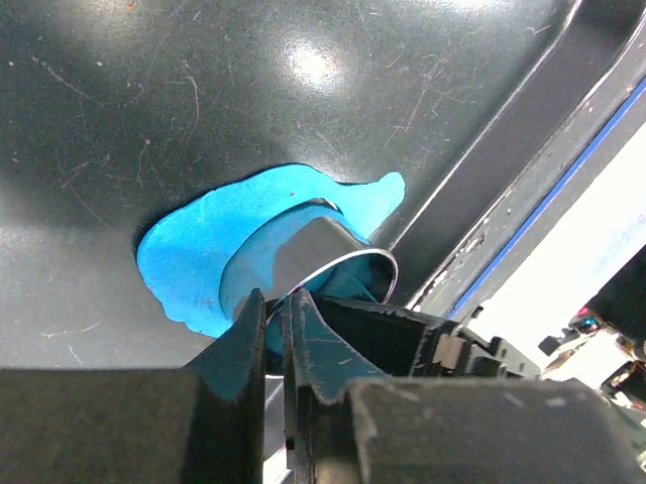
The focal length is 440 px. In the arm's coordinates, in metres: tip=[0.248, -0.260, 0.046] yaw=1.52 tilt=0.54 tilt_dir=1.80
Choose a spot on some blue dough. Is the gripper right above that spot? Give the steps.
Blue dough: at (188, 247)
Spot straight below the gripper: (263, 273)
Gap right in the picture: about -0.021 m
Gap up in the picture: about 0.009 m
Picture right, in the arm's axes = (cos(yaw), sin(yaw)) = (cos(1.52), sin(1.52)) = (0.051, 0.999)
Picture up, in the arm's axes = (-sin(yaw), cos(yaw)) = (-0.999, 0.051)
Move = gap right * picture right + gap up * picture up = -0.021 * (0.051, 0.999) + 0.009 * (-0.999, 0.051) = (-0.010, -0.021) m
Goal = tip + move = (0.248, -0.260) + (-0.010, -0.021) = (0.238, -0.281) m
Length of the move = sqrt((-0.010)^2 + (-0.021)^2) = 0.023 m
Lined up (within 0.02 m)? 0.023 >= 0.02, so no
